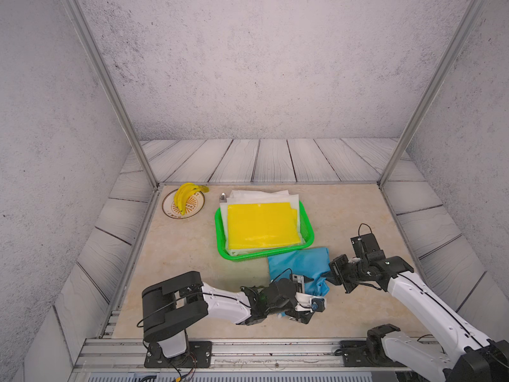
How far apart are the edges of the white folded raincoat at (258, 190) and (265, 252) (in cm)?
26.7
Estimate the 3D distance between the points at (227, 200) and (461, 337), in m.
0.797
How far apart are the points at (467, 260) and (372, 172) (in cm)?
57.7
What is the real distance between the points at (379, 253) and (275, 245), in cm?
36.6
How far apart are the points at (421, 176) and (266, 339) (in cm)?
87.2
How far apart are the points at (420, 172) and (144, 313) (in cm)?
109.1
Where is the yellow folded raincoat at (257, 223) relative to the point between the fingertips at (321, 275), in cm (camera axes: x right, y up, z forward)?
-21.3, 16.0, 15.7
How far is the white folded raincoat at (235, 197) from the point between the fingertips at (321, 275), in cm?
45.5
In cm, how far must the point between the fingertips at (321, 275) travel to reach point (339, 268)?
10.4
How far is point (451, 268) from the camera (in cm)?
83.9
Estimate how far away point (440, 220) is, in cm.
88.3
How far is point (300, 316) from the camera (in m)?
0.700
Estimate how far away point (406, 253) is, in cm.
98.6
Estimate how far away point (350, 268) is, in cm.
69.2
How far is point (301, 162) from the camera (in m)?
1.177
